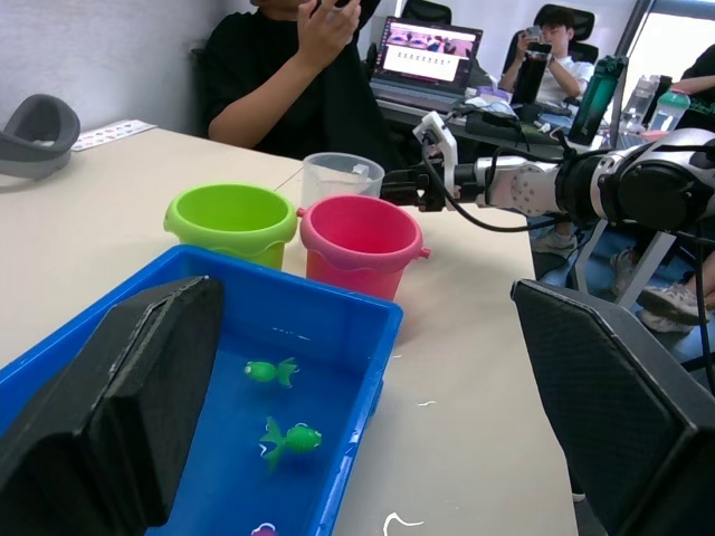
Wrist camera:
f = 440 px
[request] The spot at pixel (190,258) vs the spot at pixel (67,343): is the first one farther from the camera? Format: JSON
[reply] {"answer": true}
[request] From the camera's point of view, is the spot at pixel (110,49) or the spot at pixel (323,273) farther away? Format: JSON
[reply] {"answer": "spot at pixel (110,49)"}
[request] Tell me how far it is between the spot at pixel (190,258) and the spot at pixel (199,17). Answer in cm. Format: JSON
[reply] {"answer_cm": 75.0}
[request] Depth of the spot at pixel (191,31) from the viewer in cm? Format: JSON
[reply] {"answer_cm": 87.5}
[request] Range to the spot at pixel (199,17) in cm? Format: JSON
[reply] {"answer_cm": 88.1}
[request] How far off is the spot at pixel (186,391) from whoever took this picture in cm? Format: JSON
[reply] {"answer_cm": 7.3}
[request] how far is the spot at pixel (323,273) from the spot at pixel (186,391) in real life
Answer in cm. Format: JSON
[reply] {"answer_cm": 30.9}
